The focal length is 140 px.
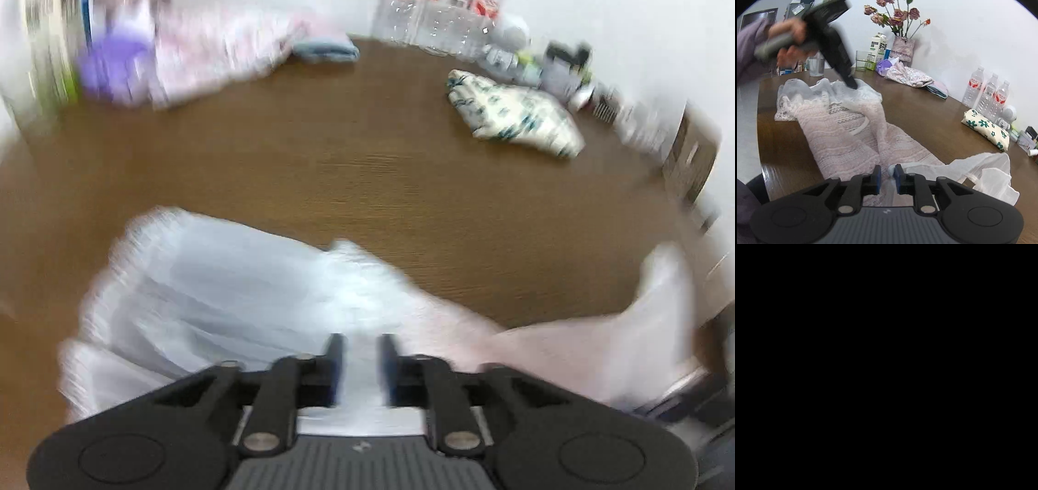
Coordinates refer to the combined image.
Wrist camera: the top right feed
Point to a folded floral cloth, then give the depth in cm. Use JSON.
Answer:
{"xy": [987, 129], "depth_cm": 33.8}

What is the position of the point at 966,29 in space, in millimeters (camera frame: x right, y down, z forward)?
(401, -541, 482)

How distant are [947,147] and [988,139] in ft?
0.64

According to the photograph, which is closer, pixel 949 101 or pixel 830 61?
pixel 830 61

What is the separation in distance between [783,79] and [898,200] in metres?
0.58

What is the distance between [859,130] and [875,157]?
0.07 m

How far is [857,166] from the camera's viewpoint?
0.16 m

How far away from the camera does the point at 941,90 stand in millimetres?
573

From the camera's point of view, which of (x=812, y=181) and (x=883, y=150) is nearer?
(x=812, y=181)

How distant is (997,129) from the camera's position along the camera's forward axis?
0.34m

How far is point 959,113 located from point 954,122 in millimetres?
106

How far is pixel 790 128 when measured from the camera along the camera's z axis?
0.681 ft

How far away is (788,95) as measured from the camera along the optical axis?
0.789ft

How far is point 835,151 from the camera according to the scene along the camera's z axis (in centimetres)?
16.9

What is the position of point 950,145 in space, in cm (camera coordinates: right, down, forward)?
(13.2, 2.4, 27.6)

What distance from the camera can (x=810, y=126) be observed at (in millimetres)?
206

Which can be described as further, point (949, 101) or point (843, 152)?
point (949, 101)

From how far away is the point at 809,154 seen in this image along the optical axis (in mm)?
176

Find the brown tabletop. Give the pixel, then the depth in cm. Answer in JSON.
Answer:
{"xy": [925, 119], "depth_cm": 34.6}
